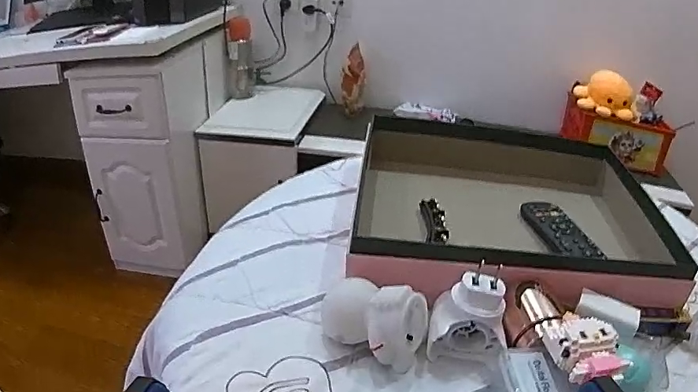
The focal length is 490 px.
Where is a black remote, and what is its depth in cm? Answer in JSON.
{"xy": [548, 221], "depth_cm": 44.0}
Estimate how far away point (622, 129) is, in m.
1.285
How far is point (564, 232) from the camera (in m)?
0.422
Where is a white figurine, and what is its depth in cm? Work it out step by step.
Position in the image: (387, 320)
Edges: (329, 292), (424, 340)
Apparent size = sqrt((424 - 329)^2 + (340 - 292)^2) = 106 px
True size ≈ 6.9 cm
Distance = focal length * true size / apparent size = 490 * 6.9 / 106 = 31.9 cm
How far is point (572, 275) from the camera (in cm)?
33.2
